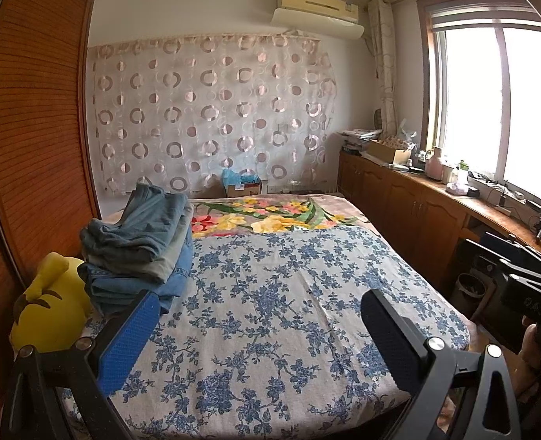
measured depth of pixel <173, 36> (m) = 1.52
pixel <254, 22> observed depth (m) = 1.63
pixel <393, 69> to pixel <314, 143> straight line (m) = 1.11
d(pixel <447, 164>, pixel <354, 43>) (m) = 1.52
lens-to-pixel <393, 69> distance (m) = 1.73
